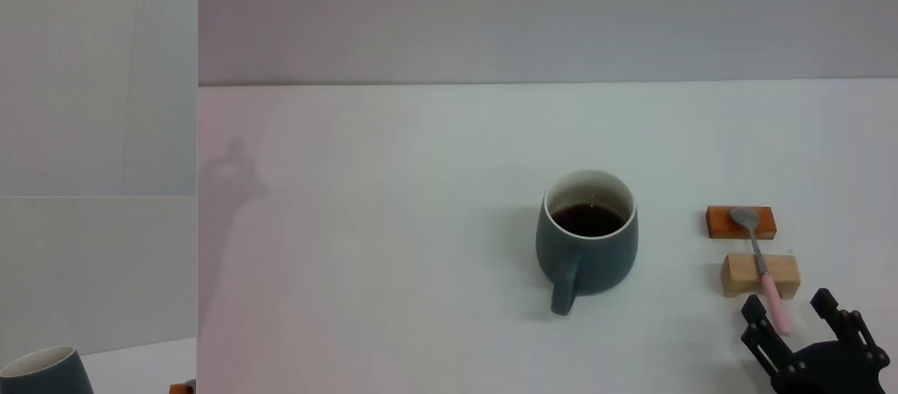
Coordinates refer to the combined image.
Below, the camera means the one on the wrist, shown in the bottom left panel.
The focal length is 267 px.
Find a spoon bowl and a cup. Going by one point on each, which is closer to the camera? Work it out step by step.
Spoon bowl: at (195, 383), depth ~ 31.0 cm
Cup: at (48, 372), depth ~ 25.3 cm
Depths: 25.3 < 31.0
Answer: cup
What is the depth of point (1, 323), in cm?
56.6
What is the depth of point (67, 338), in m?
0.56
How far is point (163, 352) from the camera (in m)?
0.48
